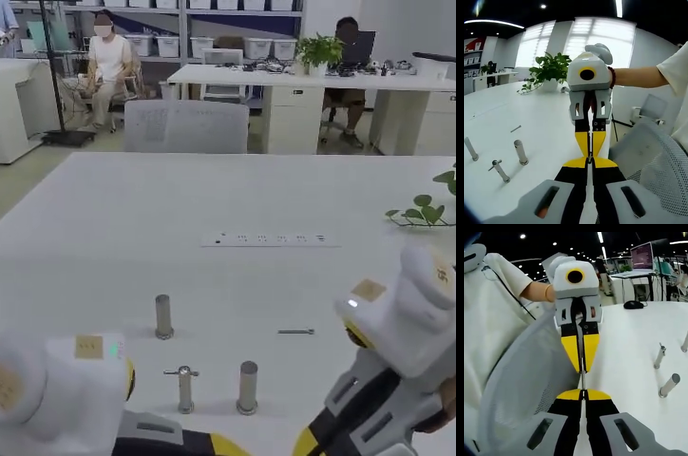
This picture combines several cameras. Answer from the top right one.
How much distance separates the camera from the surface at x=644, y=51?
The camera is 1527 millimeters from the surface at x=644, y=51.

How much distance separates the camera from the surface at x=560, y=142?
The camera is 302 millimeters from the surface at x=560, y=142.

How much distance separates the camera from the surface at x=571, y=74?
The camera is 149 millimeters from the surface at x=571, y=74.

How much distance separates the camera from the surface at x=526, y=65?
The camera is 3017 millimeters from the surface at x=526, y=65.

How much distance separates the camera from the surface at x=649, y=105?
The camera is 1667 millimeters from the surface at x=649, y=105.

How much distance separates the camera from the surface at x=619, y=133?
The camera is 1843 millimeters from the surface at x=619, y=133.

